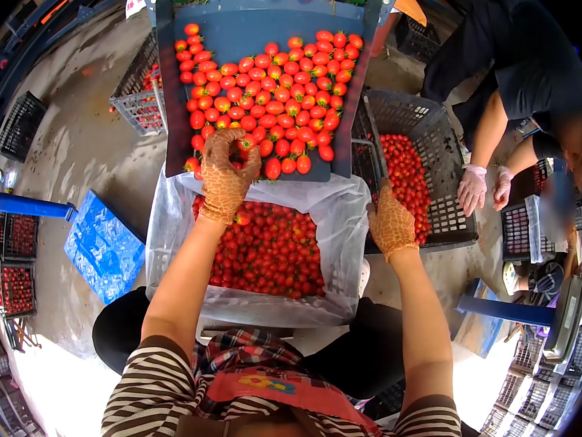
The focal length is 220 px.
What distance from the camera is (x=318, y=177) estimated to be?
0.394m

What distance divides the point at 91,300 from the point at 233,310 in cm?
76.9

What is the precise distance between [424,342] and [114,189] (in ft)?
3.506

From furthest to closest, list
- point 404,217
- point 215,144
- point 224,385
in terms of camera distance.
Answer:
point 404,217 > point 215,144 > point 224,385

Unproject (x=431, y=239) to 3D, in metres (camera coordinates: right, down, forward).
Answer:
(0.536, 0.073, 0.730)

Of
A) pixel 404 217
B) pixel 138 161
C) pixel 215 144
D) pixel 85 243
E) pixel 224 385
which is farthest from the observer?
pixel 138 161

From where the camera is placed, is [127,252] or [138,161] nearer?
[127,252]

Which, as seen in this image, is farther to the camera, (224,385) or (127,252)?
(127,252)

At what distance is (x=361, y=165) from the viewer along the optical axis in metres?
0.697

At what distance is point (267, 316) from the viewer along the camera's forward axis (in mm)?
432

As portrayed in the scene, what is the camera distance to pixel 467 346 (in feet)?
2.135

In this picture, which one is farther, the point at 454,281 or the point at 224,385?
the point at 454,281

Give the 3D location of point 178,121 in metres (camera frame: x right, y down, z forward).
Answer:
(-0.183, -0.163, 0.311)

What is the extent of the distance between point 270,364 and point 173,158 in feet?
1.345

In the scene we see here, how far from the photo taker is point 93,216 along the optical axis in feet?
1.942

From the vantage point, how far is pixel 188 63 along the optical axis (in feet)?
1.014

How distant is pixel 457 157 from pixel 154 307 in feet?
2.803

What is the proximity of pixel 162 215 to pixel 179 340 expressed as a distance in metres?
0.309

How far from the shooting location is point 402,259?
28.2 cm

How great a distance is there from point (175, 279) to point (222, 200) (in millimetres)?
126

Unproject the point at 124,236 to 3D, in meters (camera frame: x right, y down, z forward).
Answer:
(-0.555, 0.056, 0.592)

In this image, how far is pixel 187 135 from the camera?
34.3 cm

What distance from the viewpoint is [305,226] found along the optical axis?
693 mm
